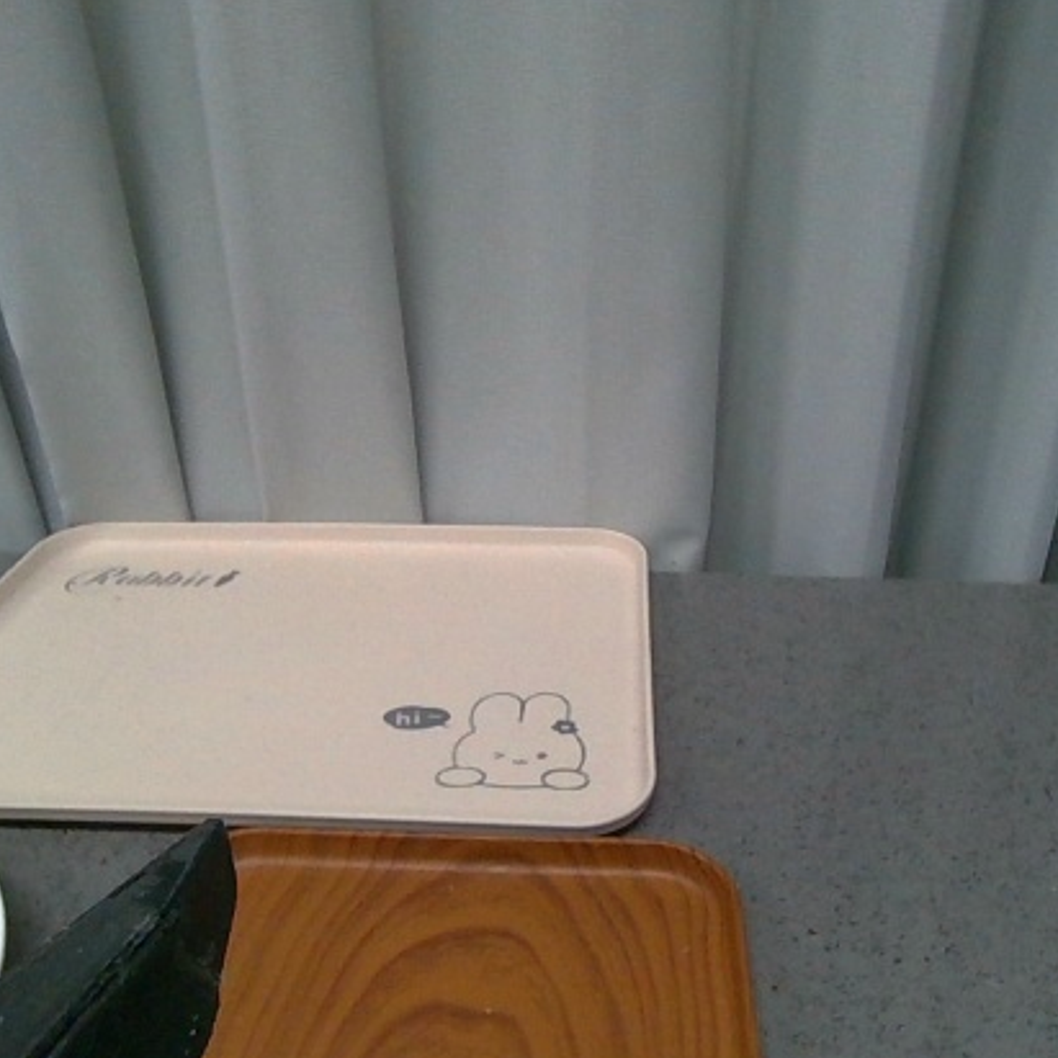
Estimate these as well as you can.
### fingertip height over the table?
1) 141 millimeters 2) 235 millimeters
2) 235 millimeters

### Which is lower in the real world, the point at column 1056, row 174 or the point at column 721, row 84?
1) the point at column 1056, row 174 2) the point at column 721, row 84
1) the point at column 1056, row 174

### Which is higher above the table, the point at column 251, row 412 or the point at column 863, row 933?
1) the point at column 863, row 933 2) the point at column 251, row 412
2) the point at column 251, row 412

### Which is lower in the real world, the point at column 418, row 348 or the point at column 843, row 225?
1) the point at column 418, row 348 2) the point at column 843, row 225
1) the point at column 418, row 348

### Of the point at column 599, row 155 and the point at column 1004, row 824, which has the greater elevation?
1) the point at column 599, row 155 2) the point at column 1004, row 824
1) the point at column 599, row 155

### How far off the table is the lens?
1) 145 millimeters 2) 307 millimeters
2) 307 millimeters

